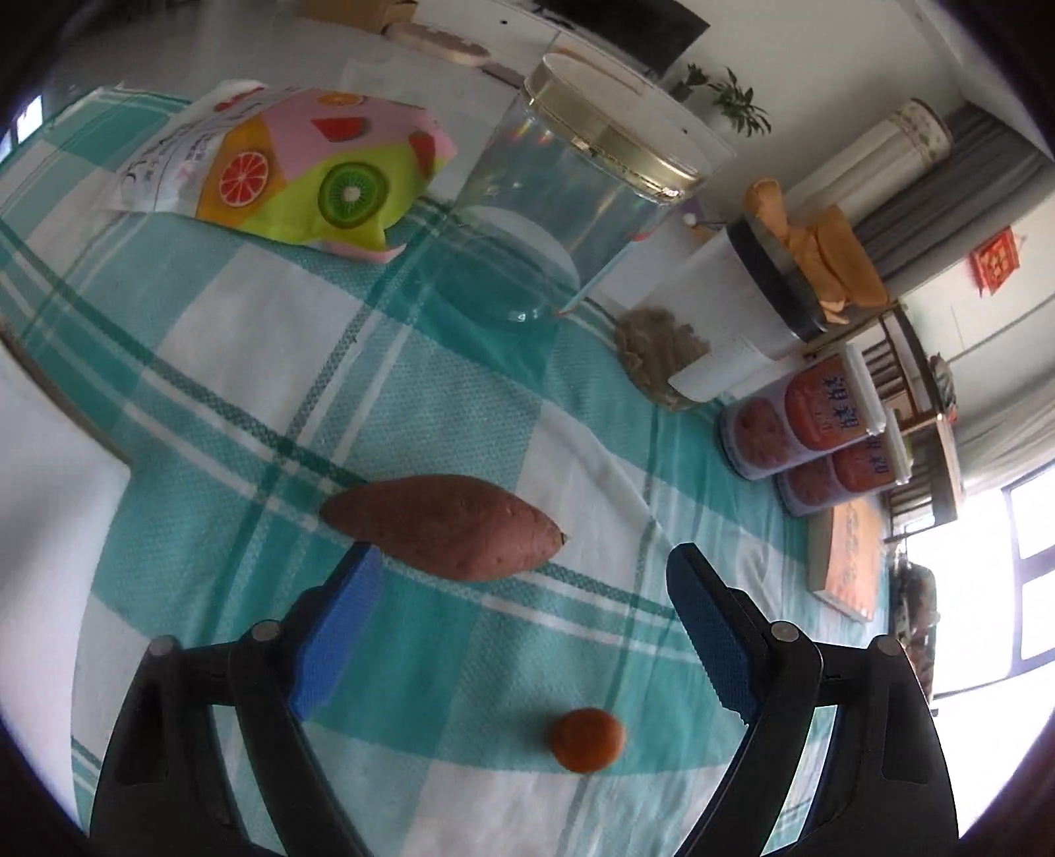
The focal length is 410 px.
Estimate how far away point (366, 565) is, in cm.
9.7
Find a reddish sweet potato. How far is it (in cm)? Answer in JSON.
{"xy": [442, 526], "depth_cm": 12.7}
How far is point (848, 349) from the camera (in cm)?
19.2
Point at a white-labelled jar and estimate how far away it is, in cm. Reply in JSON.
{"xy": [738, 316], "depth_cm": 18.6}
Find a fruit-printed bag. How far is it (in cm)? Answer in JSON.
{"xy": [316, 171], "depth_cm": 14.1}
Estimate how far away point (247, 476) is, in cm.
12.7
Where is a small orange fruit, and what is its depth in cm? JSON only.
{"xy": [586, 739], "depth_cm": 13.1}
